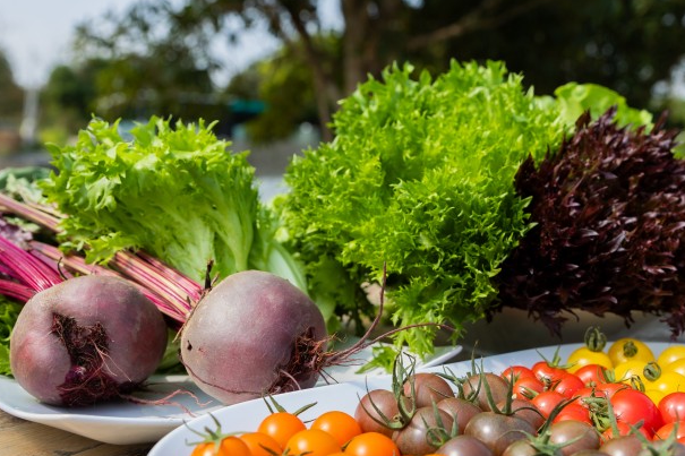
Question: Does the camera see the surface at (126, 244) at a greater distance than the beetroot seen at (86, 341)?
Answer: yes

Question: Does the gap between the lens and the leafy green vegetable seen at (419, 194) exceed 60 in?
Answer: no

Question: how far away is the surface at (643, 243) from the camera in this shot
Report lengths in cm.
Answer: About 59.8 cm from the camera.

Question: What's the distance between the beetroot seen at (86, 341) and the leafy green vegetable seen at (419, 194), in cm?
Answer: About 20.5 cm apart.

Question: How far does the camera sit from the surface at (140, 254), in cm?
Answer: Estimated at 65.8 cm.

